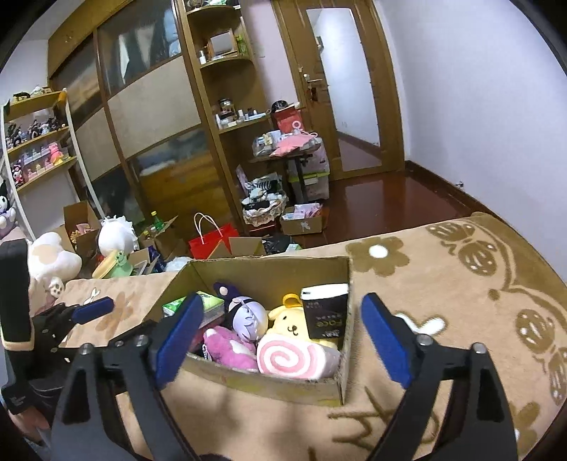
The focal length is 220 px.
Depth-wise, which is further back, point 184,89 or point 196,377?
Point 184,89

Please tell me whether point 234,54 or point 378,199 is farther from the camera.
Point 378,199

How much distance separates the camera from point 302,212? [millimeters]
About 1282 mm

